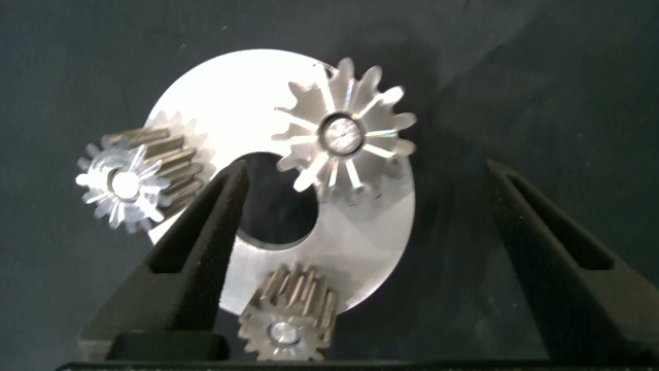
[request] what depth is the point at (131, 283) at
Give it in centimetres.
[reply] About 7.4 centimetres from the camera.
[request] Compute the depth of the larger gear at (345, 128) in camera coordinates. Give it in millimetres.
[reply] 112 millimetres, roughly.
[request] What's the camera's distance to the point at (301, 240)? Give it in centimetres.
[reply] The camera is 16.8 centimetres from the point at (301, 240).
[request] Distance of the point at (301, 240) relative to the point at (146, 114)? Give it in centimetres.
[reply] About 9.9 centimetres, straight-line.
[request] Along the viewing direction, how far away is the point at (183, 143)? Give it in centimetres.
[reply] I'd say 15.8 centimetres.
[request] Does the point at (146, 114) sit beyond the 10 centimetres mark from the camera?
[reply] yes
